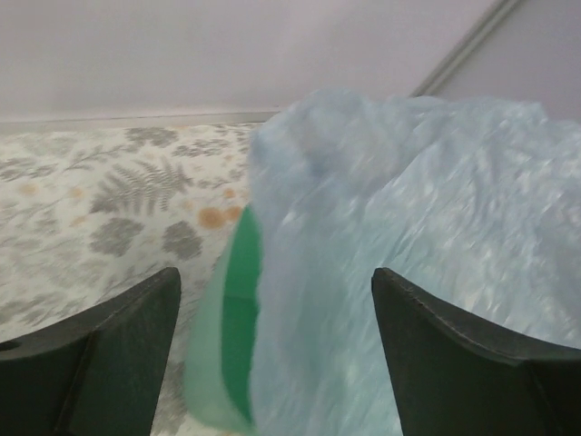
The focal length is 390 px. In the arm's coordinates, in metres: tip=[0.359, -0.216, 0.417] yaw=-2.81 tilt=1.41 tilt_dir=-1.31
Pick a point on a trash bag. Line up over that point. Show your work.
Trash bag: pixel (473, 194)
Going straight down, the gripper lands at: (158, 390)
Error right in the picture ≈ 0.124 m
Error up in the picture ≈ 0.069 m
Picture right, in the arm's axes = (cos(yaw), sin(yaw)) = (cos(-2.81), sin(-2.81)) = (-0.946, -0.326)
Picture up, in the arm's axes = (-sin(yaw), cos(yaw)) = (0.326, -0.946)
Move = error right * picture right + error up * picture up = 0.124 * (-0.946, -0.326) + 0.069 * (0.326, -0.946) = (-0.095, -0.106) m
Goal = tip + move = (0.359, -0.216) + (-0.095, -0.106) = (0.264, -0.322) m
Length of the move = sqrt((-0.095)^2 + (-0.106)^2) = 0.142 m
Lined up to begin with (within 0.02 m)? 0.142 >= 0.02, so no
